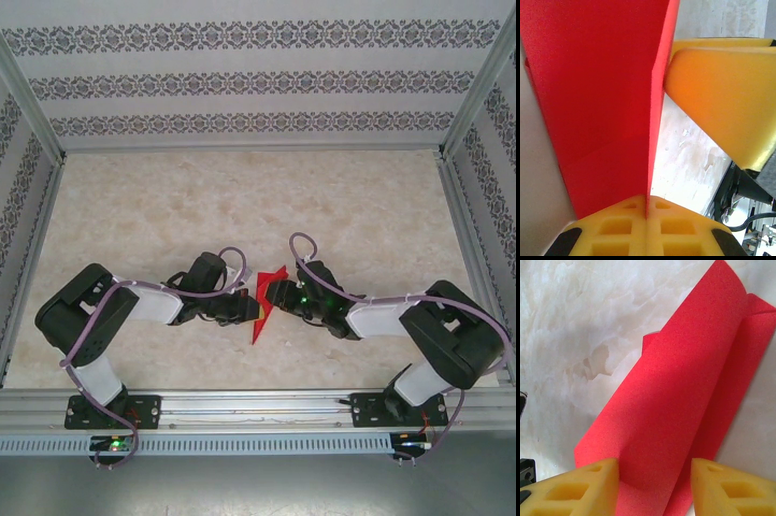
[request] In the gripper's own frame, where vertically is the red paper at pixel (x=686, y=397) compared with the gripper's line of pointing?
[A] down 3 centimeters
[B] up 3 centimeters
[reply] B
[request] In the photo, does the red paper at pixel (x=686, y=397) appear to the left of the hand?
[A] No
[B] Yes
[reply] A
